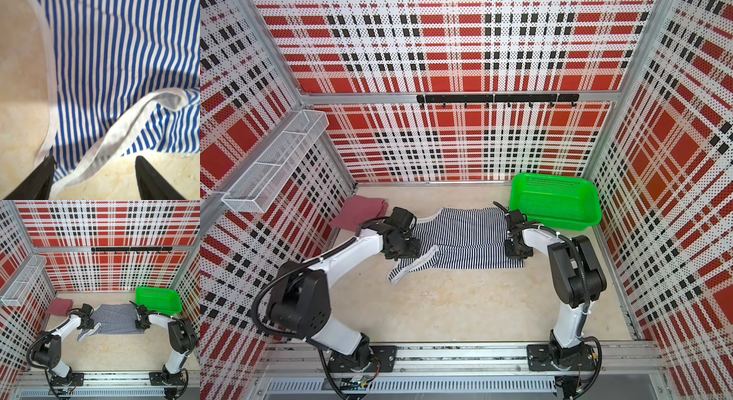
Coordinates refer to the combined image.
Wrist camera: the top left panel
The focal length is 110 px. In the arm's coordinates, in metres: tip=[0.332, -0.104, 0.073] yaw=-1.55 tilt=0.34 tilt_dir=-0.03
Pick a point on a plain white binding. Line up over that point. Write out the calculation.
Plain white binding: pixel (51, 69)
Spot straight below the gripper: (92, 130)
Gap right in the image ~ -0.053 m
Gap up in the image ~ 0.081 m
Image right, in the arm's axes = (cos(yaw), sin(yaw)) = (cos(-1.55), sin(-1.55)) = (0.021, -1.000)
Image up, in the arm's axes = (-sin(yaw), cos(yaw)) = (1.000, 0.021)
Move = gap right * image right + gap up * image up = -0.053 * (0.021, -1.000) + 0.081 * (1.000, 0.021) = (0.080, 0.055) m
Target = tip + move = (0.332, -0.104) + (0.080, 0.055) = (0.412, -0.049) m
Distance to move = sqrt(0.080**2 + 0.055**2) = 0.097 m
Lined up before moving (within 0.02 m)? 0.097 >= 0.02, so no
